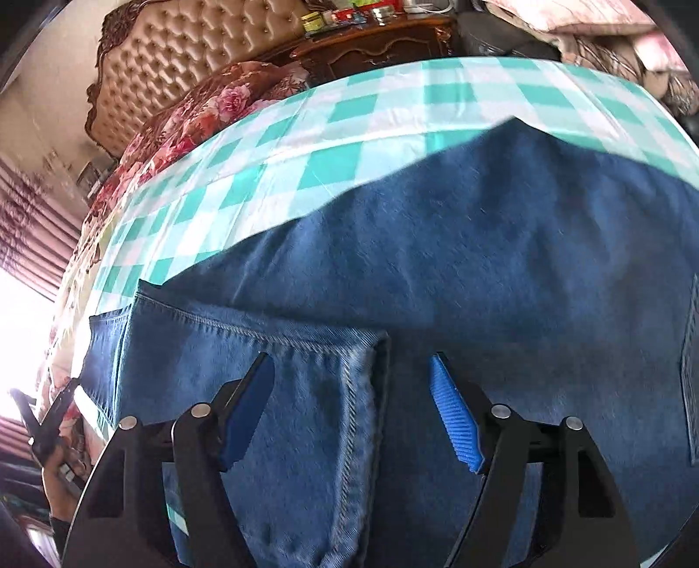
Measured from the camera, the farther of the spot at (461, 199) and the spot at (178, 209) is the spot at (178, 209).
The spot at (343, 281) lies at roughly 6in from the camera.
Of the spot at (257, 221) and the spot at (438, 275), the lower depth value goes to the spot at (438, 275).
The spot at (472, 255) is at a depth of 5in.
